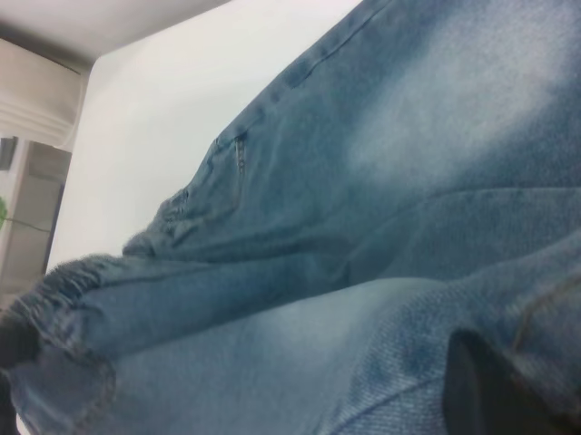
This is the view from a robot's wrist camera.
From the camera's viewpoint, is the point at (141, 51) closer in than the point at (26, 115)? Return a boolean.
true
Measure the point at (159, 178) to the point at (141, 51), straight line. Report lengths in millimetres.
roughly 230 millimetres
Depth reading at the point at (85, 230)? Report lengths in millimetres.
roughly 795 millimetres
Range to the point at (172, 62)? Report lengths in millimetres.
roughly 713 millimetres
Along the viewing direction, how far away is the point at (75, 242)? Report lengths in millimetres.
roughly 814 millimetres
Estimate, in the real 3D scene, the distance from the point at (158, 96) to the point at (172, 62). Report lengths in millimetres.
roughly 47 millimetres
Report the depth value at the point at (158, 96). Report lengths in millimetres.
roughly 722 millimetres
